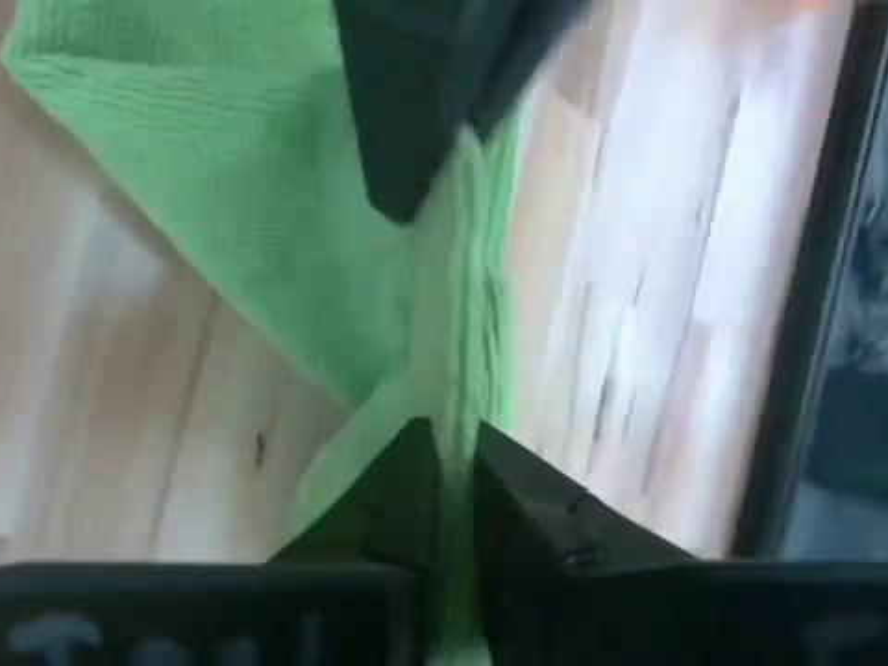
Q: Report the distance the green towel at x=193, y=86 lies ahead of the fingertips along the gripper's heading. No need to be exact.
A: 6 cm from the fingertips.
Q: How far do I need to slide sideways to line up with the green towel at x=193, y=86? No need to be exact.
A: 6 cm to the left, more or less.
